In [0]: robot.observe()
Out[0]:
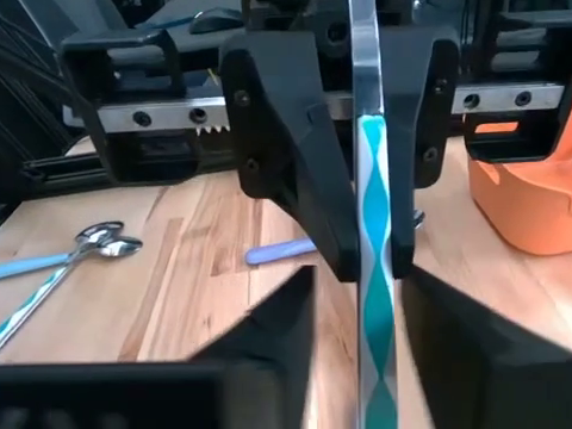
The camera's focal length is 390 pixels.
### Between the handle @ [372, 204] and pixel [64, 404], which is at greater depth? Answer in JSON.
{"answer": "handle @ [372, 204]"}

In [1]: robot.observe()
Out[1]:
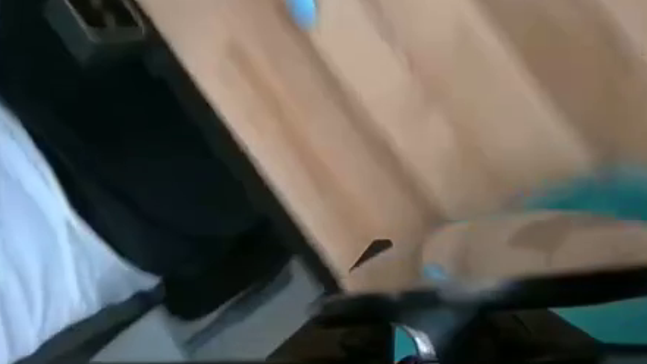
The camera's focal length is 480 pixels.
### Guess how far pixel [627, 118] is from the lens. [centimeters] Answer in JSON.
{"answer_cm": 22}

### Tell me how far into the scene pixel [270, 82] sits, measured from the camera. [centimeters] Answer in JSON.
{"answer_cm": 32}

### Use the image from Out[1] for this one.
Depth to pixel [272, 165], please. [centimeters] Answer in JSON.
{"answer_cm": 34}

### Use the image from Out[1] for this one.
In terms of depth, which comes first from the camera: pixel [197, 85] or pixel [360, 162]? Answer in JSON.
{"answer": "pixel [360, 162]"}

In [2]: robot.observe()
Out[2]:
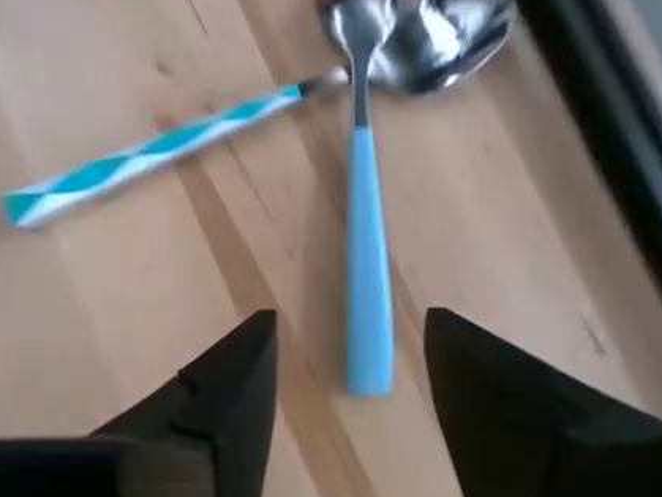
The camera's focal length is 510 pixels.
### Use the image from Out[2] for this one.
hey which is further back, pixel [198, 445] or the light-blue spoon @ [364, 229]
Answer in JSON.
{"answer": "light-blue spoon @ [364, 229]"}

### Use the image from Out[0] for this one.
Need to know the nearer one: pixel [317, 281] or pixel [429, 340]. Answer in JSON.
{"answer": "pixel [429, 340]"}

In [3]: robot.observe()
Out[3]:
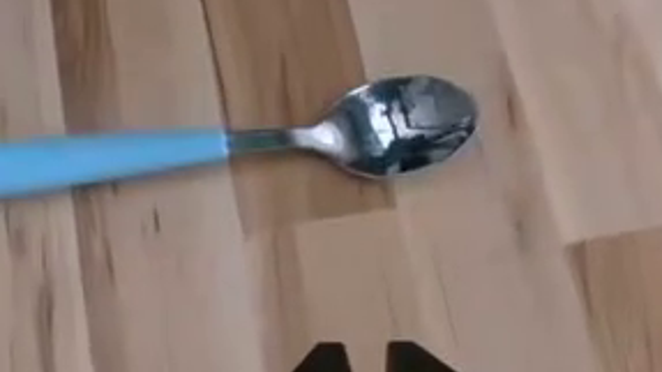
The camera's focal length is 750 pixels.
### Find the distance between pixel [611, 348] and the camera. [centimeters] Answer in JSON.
{"answer_cm": 20}

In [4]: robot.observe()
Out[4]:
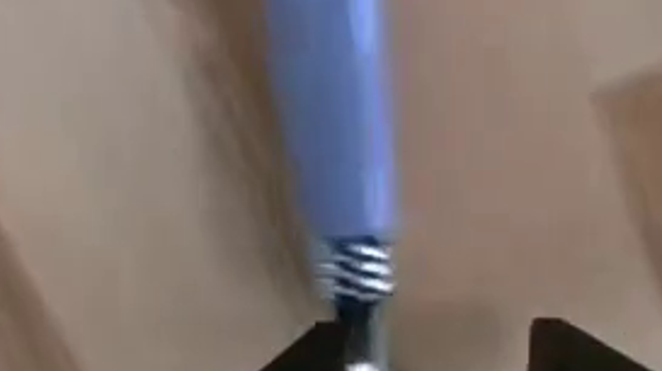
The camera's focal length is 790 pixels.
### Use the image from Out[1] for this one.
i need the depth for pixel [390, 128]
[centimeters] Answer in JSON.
{"answer_cm": 29}

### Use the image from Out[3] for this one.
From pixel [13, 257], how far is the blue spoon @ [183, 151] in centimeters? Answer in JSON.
{"answer_cm": 5}

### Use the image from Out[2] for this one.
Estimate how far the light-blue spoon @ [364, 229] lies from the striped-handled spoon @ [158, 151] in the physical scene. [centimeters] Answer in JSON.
{"answer_cm": 7}

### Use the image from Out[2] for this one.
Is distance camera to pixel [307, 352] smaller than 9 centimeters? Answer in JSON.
{"answer": false}

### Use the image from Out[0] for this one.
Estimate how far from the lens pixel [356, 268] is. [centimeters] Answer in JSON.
{"answer_cm": 8}

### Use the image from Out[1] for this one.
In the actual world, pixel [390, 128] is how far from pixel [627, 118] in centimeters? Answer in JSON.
{"answer_cm": 13}

